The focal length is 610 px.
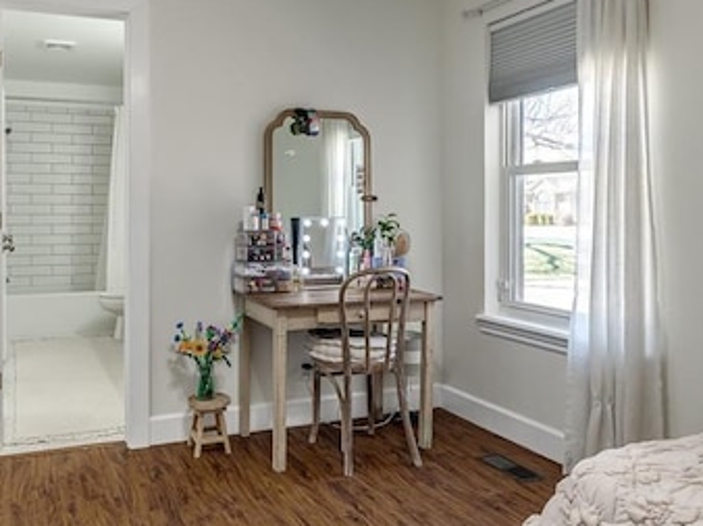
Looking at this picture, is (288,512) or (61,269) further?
(61,269)

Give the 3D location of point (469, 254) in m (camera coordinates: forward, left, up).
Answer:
(3.68, -0.64, 0.06)

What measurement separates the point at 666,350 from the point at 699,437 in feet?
2.96

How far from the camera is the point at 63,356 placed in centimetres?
492

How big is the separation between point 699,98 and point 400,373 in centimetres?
162

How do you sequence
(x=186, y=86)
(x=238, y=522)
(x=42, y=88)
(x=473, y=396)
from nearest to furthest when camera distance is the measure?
(x=238, y=522) → (x=186, y=86) → (x=473, y=396) → (x=42, y=88)

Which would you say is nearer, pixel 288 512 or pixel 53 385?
pixel 288 512

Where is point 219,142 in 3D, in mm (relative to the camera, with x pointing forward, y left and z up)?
(3140, 711, 642)

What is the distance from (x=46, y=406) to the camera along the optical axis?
3.57 meters

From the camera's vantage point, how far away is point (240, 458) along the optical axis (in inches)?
117

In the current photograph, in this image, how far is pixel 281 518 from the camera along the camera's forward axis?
2410 millimetres

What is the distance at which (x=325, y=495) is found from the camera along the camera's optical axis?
2.64 metres

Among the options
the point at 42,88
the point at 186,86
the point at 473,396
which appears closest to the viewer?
the point at 186,86

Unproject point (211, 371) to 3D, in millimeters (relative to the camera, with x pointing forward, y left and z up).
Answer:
(3061, 728, -547)

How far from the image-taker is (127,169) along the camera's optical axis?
9.55ft

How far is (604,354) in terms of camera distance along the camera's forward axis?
108 inches

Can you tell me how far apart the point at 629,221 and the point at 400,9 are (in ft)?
6.06

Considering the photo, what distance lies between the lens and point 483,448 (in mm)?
3302

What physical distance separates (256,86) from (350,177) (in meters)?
0.75

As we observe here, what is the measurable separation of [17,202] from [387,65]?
4180mm

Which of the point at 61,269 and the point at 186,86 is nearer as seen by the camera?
the point at 186,86

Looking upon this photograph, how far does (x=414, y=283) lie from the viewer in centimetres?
381

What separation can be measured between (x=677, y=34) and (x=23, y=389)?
161 inches
